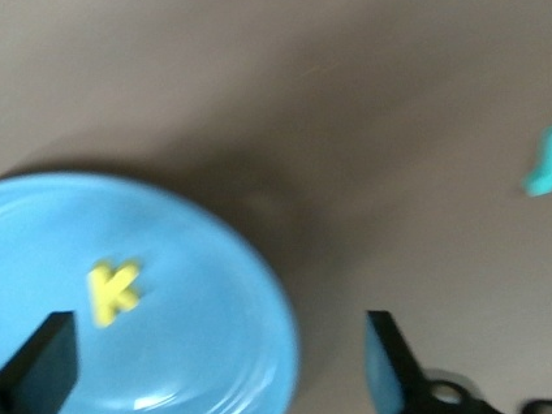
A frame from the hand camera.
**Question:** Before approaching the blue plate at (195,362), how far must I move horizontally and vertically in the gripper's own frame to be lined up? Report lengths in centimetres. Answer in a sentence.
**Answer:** It's 2.0 centimetres to the left and 6.4 centimetres down in the gripper's frame.

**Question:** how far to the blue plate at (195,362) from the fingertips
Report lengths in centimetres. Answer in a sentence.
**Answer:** The blue plate at (195,362) is located 11.2 centimetres from the end effector's fingertips.

